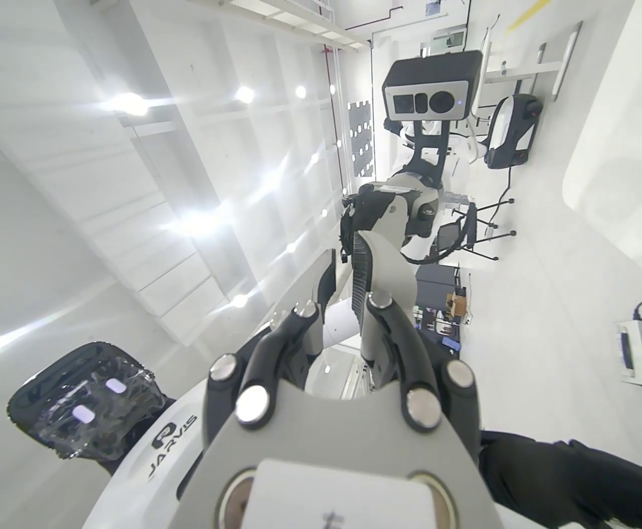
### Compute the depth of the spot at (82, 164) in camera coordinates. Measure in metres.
3.04 m.

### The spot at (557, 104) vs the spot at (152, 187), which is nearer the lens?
The spot at (557, 104).

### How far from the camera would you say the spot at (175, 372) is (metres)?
4.12 m.

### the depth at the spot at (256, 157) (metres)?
5.00 m.

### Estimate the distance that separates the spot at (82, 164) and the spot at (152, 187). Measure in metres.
0.79 m.

